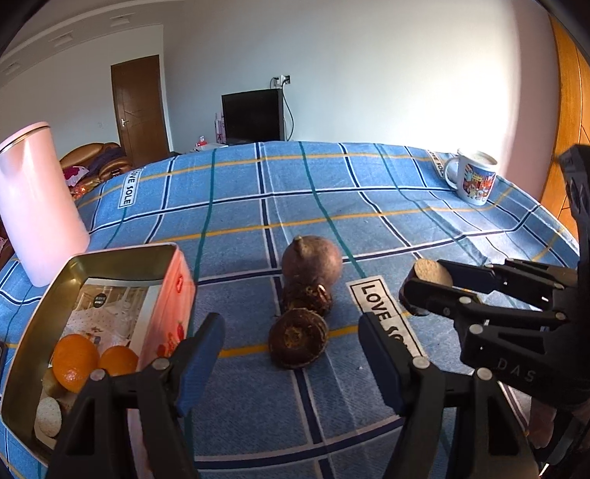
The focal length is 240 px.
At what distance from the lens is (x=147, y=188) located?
13.23 inches

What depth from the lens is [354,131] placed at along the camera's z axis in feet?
4.35

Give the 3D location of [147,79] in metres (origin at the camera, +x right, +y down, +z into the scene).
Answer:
(-2.523, -2.839, 2.773)

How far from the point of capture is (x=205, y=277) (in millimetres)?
214

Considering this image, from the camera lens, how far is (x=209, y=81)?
214.8cm

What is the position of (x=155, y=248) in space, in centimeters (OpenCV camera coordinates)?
(-12.2, 0.6, 18.1)

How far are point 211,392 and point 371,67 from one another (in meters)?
1.50

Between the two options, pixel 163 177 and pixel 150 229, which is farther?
pixel 163 177

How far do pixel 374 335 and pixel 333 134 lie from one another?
5.129ft

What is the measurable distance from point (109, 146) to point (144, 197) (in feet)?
11.80

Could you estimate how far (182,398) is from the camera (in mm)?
57

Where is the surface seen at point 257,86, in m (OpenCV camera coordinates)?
(-0.311, -1.320, 1.695)

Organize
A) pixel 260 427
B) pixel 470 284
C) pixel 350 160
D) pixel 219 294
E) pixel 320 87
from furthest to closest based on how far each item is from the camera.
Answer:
1. pixel 320 87
2. pixel 350 160
3. pixel 219 294
4. pixel 470 284
5. pixel 260 427

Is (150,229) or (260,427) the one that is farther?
(150,229)

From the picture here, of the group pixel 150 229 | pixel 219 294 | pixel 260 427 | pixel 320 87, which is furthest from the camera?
pixel 320 87

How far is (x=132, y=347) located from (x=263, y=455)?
130mm

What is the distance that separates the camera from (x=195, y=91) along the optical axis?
2422 millimetres

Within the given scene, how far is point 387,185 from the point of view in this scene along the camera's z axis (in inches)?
15.35

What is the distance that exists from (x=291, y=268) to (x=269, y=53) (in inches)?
77.68

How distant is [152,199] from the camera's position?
329mm

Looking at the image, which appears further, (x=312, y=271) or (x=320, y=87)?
(x=320, y=87)

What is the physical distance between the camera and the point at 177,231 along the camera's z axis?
0.28 meters

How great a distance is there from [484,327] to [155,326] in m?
0.18
